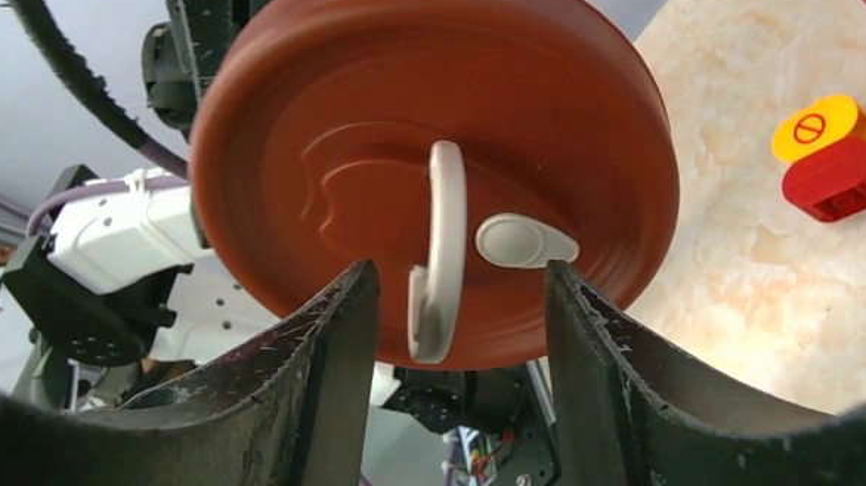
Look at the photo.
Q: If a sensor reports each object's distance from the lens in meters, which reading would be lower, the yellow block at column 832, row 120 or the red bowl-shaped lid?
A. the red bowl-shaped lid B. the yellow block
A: A.
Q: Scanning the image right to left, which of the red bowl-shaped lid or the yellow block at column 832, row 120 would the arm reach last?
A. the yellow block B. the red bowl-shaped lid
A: B.
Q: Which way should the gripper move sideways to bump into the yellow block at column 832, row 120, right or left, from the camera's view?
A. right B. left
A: A.
